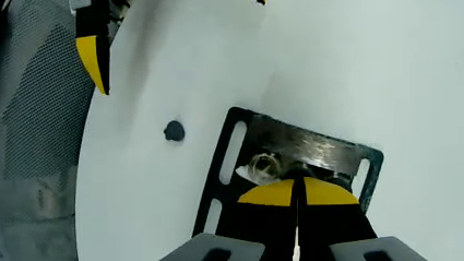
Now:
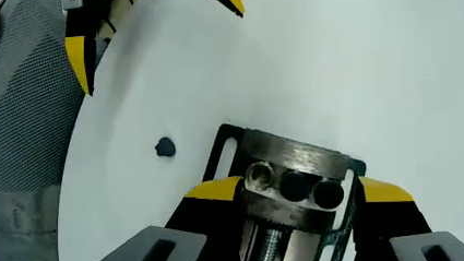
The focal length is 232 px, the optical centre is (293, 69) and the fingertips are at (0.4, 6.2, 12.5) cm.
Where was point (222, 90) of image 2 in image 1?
[233, 72]
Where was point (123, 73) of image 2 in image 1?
[138, 57]
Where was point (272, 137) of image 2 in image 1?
[281, 125]
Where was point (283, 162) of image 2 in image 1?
[291, 153]
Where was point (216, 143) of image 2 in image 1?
[225, 126]
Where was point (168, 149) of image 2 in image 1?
[177, 133]
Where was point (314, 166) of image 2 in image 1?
[324, 159]
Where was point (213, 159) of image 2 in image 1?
[222, 143]
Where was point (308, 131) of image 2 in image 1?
[321, 118]
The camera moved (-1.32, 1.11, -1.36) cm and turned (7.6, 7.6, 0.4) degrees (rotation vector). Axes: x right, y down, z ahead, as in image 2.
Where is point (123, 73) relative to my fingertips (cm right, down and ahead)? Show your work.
Same point in image 1: (138, 57)
Lens distortion: too large to triangulate
Estimated depth ≈ 20.3 cm
Right of the camera ≈ -18.4 cm
Down from the camera ≈ 0.5 cm
Offset = (right, down, depth) − fingertips = (-18.4, 0.5, 20.3) − (0.4, 6.2, 12.5) = (-18.8, -5.7, 7.8) cm
Would closing now pinch that exact spot? no
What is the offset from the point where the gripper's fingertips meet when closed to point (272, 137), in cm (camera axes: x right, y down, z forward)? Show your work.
Same point in image 1: (281, 125)
Lens distortion: small
Corrected for the turn = (281, 125) rotated by (-7.6, -7.6, -0.4) degrees = (249, 160)
Parallax in x = 249 − 272 = -23 px
Pixels from centre = 249 − 293 = -44 px
Depth = (focal length × move right − pixels from centre × move ahead) ÷ parallax = (232 × (-1.32) − (-44) × (-1.36)) ÷ (-23) = (-306.24 − 59.84) ÷ (-23) = -366.08 ÷ (-23) = 15.9 cm
Right of the camera ≈ -1.5 cm
Down from the camera ≈ 4.8 cm
Offset = (right, down, depth) − fingertips = (-1.5, 4.8, 15.9) − (0.4, 6.2, 12.5) = (-1.9, -1.4, 3.4) cm
Would closing now pinch that exact spot? no
